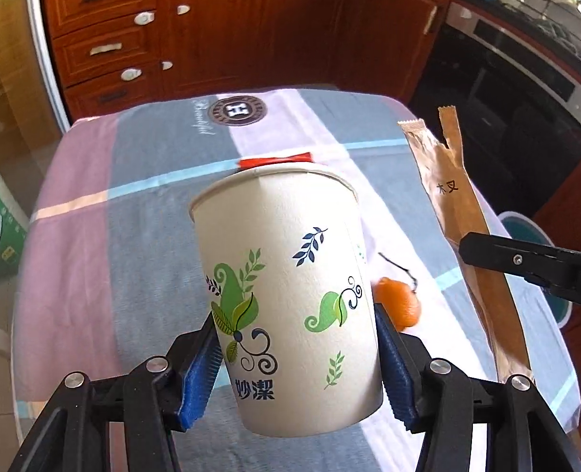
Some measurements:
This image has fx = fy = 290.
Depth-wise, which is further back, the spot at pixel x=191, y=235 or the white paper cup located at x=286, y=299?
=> The spot at pixel x=191, y=235.
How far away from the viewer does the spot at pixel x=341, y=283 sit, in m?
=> 0.084 meters.
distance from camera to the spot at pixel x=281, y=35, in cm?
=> 103.2 centimeters.
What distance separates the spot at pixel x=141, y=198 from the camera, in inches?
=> 10.9 inches.
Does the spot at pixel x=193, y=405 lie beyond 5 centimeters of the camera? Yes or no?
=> Yes.
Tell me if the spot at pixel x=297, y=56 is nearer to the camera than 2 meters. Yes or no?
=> Yes.
